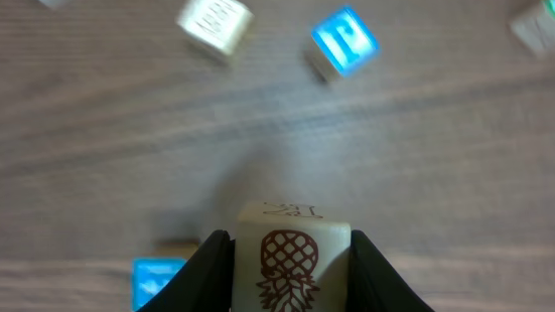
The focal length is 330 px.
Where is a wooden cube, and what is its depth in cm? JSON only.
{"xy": [293, 236], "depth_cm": 8.4}
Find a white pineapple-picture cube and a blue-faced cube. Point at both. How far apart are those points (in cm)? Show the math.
White pineapple-picture cube: pixel (215, 18), depth: about 18.8 cm
Blue-faced cube: pixel (344, 44), depth: about 19.1 cm
Difference in the image plane: about 7.7 cm
Depth difference = 19.1 - 18.8 = 0.3 cm
Total distance = sqrt(difference in the image plane^2 + depth difference^2) = sqrt(7.7^2 + 0.3^2) = 7.7 cm
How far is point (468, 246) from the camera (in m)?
0.216
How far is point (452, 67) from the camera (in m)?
0.225
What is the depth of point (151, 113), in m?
0.214
